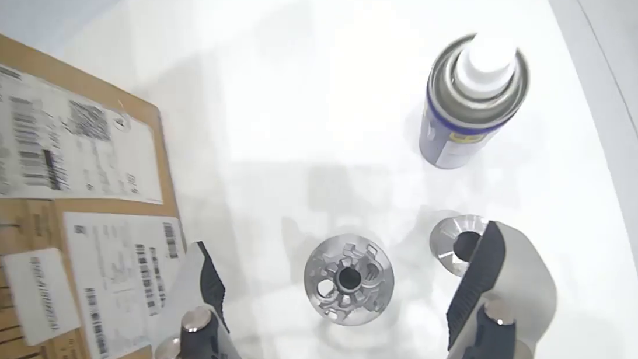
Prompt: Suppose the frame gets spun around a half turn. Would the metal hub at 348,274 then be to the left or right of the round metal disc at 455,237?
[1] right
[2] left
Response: 1

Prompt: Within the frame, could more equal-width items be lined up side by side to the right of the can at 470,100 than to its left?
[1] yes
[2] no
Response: 2

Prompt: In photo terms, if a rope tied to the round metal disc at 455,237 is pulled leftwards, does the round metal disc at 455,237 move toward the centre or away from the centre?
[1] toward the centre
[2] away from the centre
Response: 1

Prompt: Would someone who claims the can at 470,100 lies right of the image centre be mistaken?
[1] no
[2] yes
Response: 1

